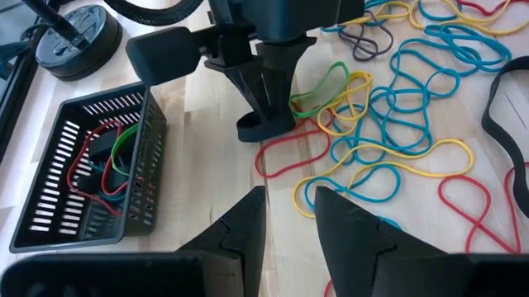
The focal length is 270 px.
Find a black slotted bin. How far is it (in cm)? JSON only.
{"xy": [64, 221], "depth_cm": 25.8}
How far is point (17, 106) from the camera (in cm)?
38.9
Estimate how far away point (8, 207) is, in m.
0.32
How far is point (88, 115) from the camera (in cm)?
29.5
